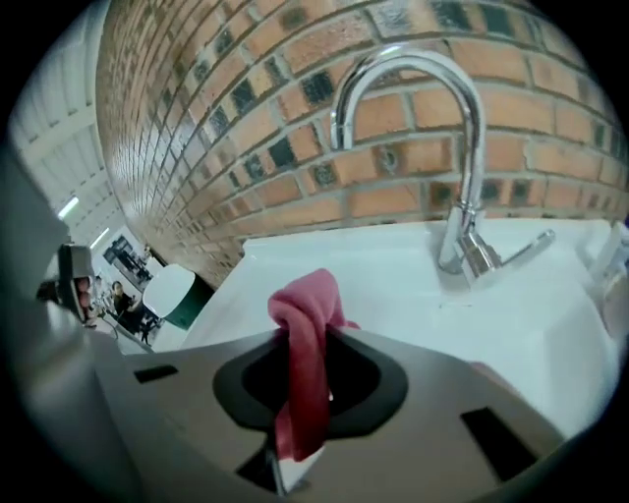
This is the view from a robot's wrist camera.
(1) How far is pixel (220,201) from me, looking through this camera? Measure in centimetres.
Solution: 37.1 cm
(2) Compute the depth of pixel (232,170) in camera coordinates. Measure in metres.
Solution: 0.282 m
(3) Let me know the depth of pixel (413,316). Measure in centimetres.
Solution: 17.7 cm
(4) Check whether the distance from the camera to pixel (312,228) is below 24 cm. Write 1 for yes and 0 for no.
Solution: 0
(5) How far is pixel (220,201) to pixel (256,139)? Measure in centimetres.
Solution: 23.3 cm
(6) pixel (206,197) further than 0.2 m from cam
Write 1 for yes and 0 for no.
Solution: 1
